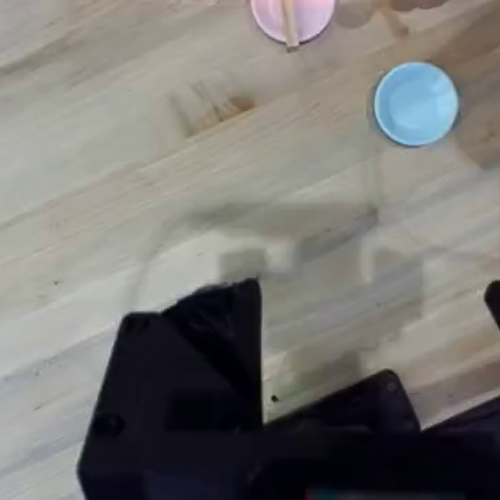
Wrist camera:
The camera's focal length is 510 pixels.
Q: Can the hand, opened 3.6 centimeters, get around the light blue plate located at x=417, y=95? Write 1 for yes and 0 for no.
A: 0
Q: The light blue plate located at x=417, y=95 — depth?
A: 487 millimeters.
